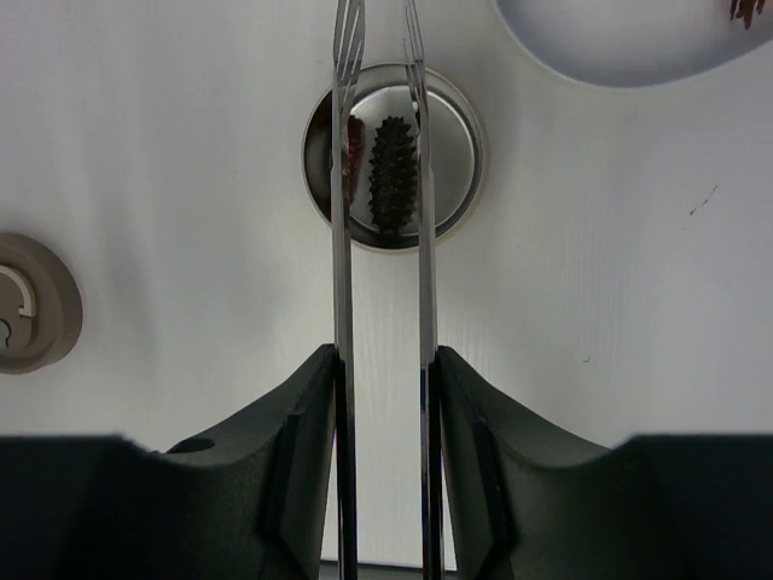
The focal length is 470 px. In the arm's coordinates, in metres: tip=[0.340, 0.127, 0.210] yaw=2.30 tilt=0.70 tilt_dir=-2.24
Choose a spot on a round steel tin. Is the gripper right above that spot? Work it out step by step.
Round steel tin: at (452, 155)
Where the gripper would land: (429, 273)
Gap right in the picture ~ 0.016 m
Gap up in the picture ~ 0.081 m
Picture right, in the arm's axes = (cos(yaw), sin(yaw)) = (cos(2.30), sin(2.30)) = (-0.666, 0.746)
Picture up, in the arm's axes = (-sin(yaw), cos(yaw)) = (-0.746, -0.666)
Move = gap right * picture right + gap up * picture up = 0.016 * (-0.666, 0.746) + 0.081 * (-0.746, -0.666) = (-0.071, -0.042) m
Goal = tip + move = (0.340, 0.127) + (-0.071, -0.042) = (0.269, 0.085) m
Distance to move = sqrt((-0.071)**2 + (-0.042)**2) = 0.082 m
Lined up (within 0.02 m)? 0.082 >= 0.02, so no
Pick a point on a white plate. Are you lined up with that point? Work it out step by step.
White plate: at (628, 36)
Where the gripper would land: (429, 273)
Gap right in the picture ~ 0.122 m
Gap up in the picture ~ 0.147 m
Picture right, in the arm's axes = (cos(yaw), sin(yaw)) = (cos(2.30), sin(2.30)) = (-0.666, 0.746)
Picture up, in the arm's axes = (-sin(yaw), cos(yaw)) = (-0.746, -0.666)
Move = gap right * picture right + gap up * picture up = 0.122 * (-0.666, 0.746) + 0.147 * (-0.746, -0.666) = (-0.191, -0.007) m
Goal = tip + move = (0.340, 0.127) + (-0.191, -0.007) = (0.149, 0.120) m
Distance to move = sqrt((-0.191)**2 + (-0.007)**2) = 0.191 m
Lined up (within 0.02 m)? 0.191 >= 0.02, so no
